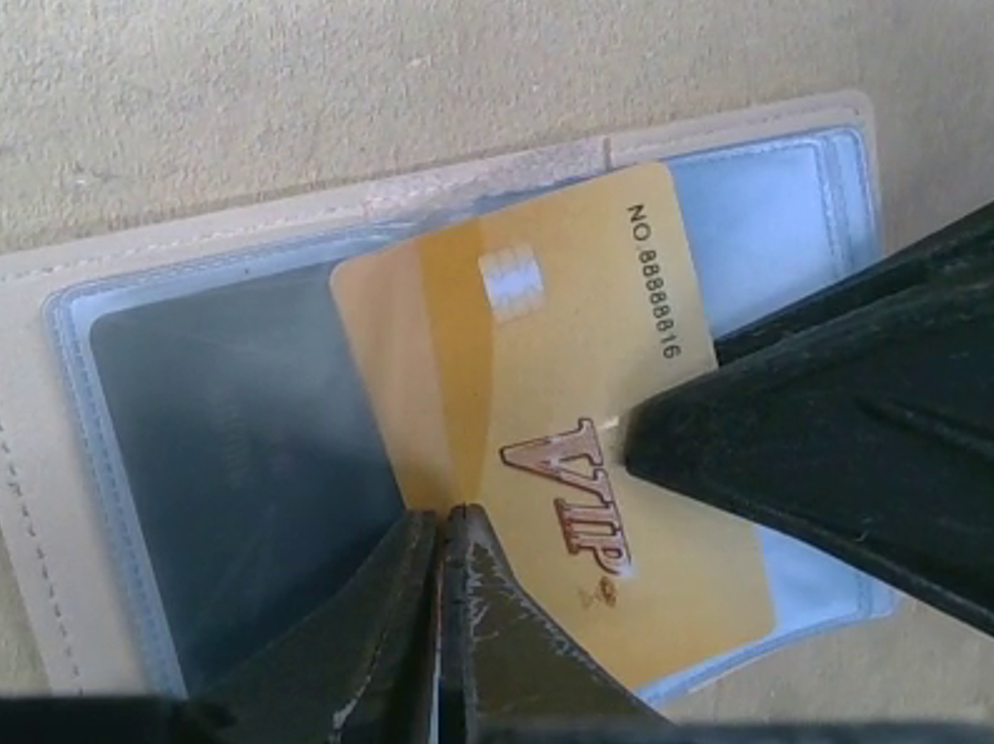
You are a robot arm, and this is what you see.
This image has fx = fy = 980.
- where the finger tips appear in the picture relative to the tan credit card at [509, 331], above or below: Below.
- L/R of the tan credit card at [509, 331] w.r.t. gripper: Right.
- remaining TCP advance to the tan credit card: 21 millimetres.
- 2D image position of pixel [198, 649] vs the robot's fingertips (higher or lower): Lower.
